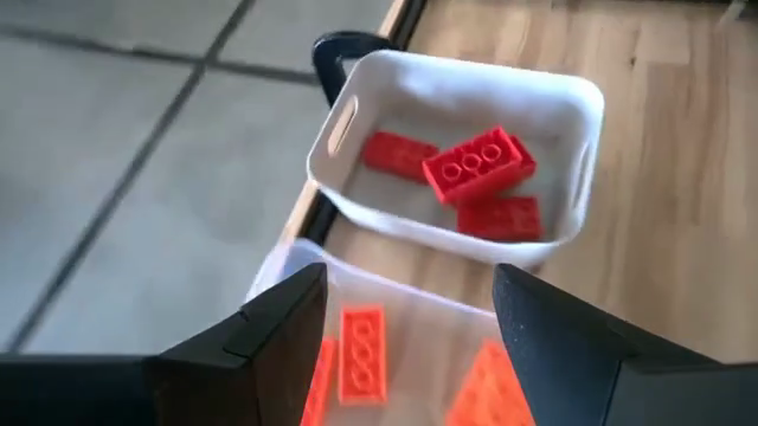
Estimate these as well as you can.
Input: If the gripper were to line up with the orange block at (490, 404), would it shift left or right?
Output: I'd say right.
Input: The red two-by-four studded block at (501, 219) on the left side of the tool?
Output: no
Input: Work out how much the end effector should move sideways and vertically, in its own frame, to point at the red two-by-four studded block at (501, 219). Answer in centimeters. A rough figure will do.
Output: The in-plane displacement from the gripper axis to the red two-by-four studded block at (501, 219) amounts to 8 centimeters right and 5 centimeters down.
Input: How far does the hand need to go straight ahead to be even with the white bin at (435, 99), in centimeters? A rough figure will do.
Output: 28 centimeters ahead.
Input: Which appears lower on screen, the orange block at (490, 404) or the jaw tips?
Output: In the picture, the orange block at (490, 404) appears lower than the jaw tips.
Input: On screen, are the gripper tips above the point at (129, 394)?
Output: Yes.
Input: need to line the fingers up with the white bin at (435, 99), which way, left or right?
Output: I'd say right.
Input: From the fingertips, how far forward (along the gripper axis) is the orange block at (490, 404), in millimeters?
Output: 91 millimeters forward.
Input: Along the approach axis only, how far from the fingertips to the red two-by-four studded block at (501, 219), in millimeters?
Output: The red two-by-four studded block at (501, 219) is 188 millimeters ahead.
